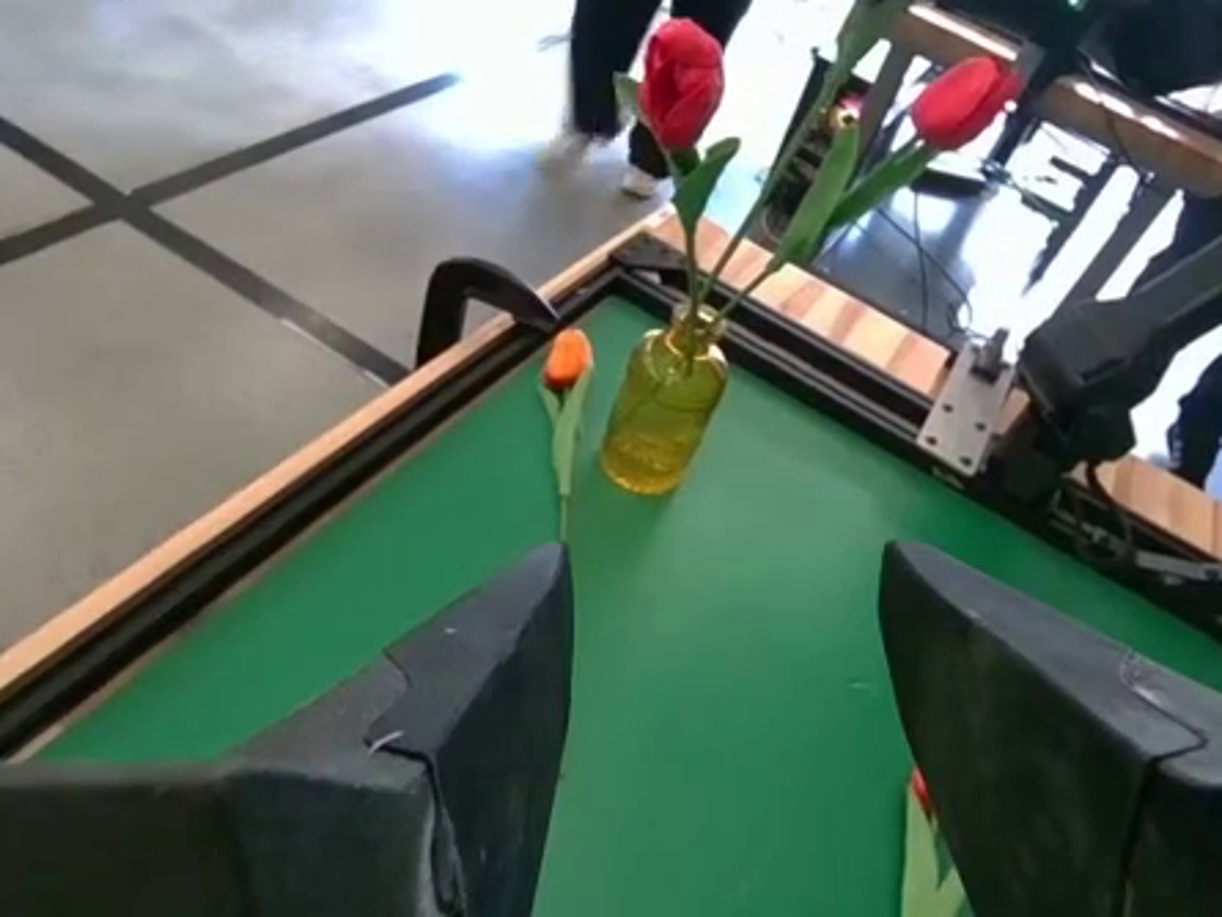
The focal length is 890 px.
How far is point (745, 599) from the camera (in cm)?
56.1
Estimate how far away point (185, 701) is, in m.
0.42
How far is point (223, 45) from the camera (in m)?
2.60
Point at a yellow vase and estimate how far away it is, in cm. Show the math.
Position in the image: (676, 372)
Edge pixels: (630, 491), (703, 307)
Size in the image = sqrt((703 - 630)**2 + (491 - 307)**2) = 198 px
Actual size ~ 13.2 cm
Distance from the camera = focal length * actual size / size in the image = 890 * 13.2 / 198 = 59.3 cm
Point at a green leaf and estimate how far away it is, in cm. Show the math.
Position in the image: (805, 231)
Edge pixels: (790, 261), (858, 126)
Size in the image = sqrt((858 - 790)**2 + (261 - 126)**2) = 151 px
Actual size ~ 7.6 cm
Distance from the camera = focal length * actual size / size in the image = 890 * 7.6 / 151 = 44.8 cm
